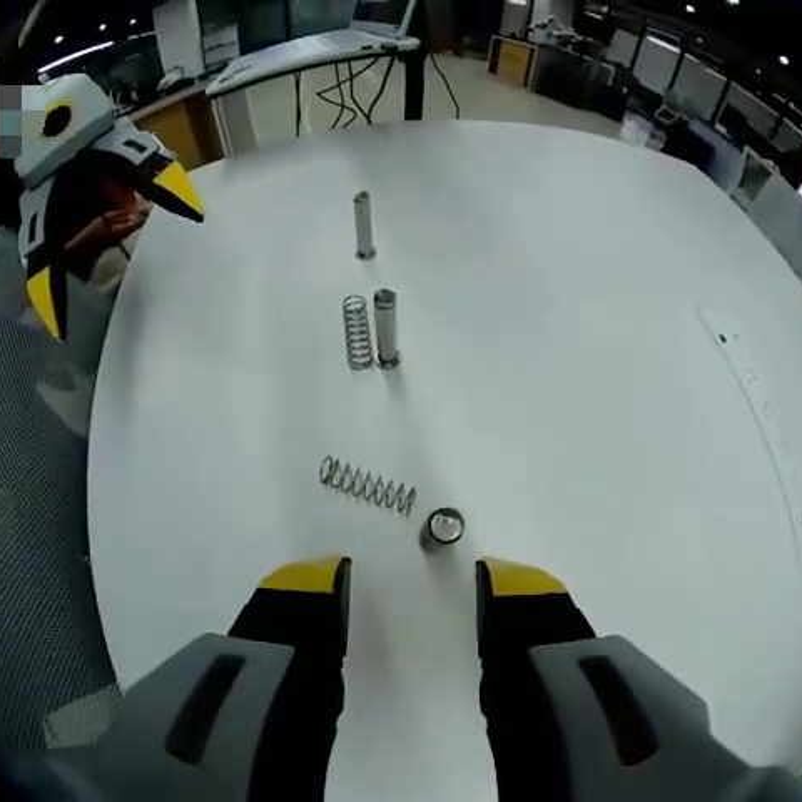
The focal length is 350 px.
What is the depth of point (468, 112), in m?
2.258
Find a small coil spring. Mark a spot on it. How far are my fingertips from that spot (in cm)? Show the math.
Where the fingertips would meet: at (416, 571), depth ~ 12.5 cm
Small coil spring: at (380, 492), depth ~ 19.0 cm
Forward = object depth - fingertip depth = 19.0 - 12.5 = 6.5 cm
Right of the fingertips ~ -1.8 cm
Down from the fingertips ~ -1.7 cm
Total distance = sqrt(forward**2 + right**2 + down**2) = sqrt(6.5**2 + (-1.8)**2 + (-1.7)**2) = 7.0 cm
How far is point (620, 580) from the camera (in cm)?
16.6
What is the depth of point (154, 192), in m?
0.148
